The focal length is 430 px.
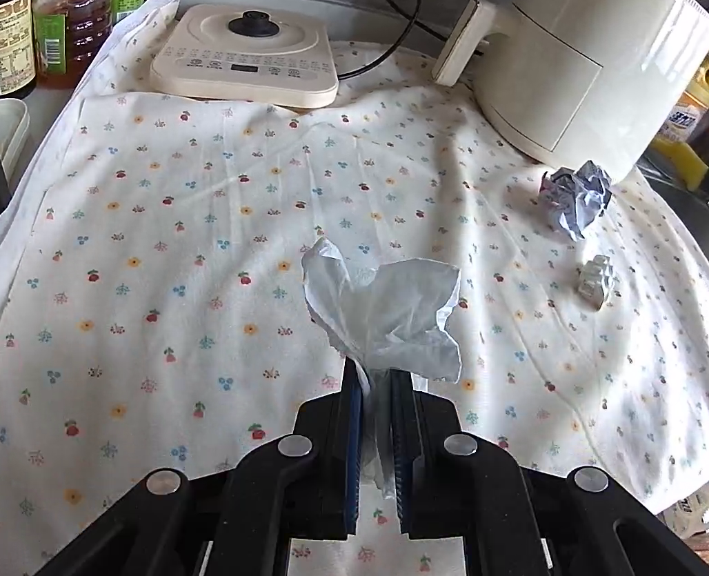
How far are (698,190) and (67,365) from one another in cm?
91.5

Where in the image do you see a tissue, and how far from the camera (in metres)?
(385, 310), 0.120 metres

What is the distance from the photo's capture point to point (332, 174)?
12.09 inches

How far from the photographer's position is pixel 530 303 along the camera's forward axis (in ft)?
0.917

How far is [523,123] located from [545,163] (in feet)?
0.174

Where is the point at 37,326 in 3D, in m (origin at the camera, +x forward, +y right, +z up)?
(0.171, -0.161, -0.023)

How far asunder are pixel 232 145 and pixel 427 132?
0.627ft

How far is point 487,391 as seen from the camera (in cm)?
22.5

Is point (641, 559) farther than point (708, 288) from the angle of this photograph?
No

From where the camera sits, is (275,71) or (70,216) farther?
(275,71)

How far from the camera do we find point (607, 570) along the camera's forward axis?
0.042m

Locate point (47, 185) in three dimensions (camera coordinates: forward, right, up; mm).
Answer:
(210, -194, 60)

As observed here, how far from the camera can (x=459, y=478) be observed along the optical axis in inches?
2.82

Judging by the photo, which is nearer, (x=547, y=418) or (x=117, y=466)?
(x=117, y=466)

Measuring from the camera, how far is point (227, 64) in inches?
12.77

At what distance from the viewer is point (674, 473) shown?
8.51 inches

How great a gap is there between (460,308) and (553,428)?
0.092m

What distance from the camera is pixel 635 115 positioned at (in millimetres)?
343
